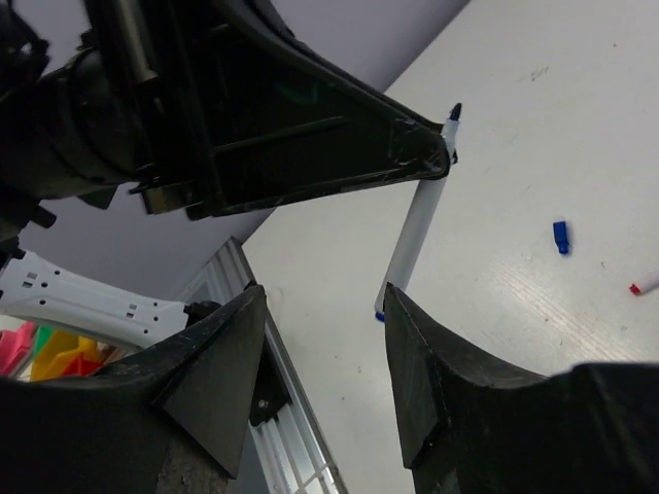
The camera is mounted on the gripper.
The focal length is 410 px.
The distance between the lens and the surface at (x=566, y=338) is 38.1 cm.
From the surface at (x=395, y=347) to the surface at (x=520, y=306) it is 35.3 cm.
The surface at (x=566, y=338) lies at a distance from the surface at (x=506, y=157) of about 24.3 cm.
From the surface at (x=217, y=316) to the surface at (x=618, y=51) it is 59.2 cm.
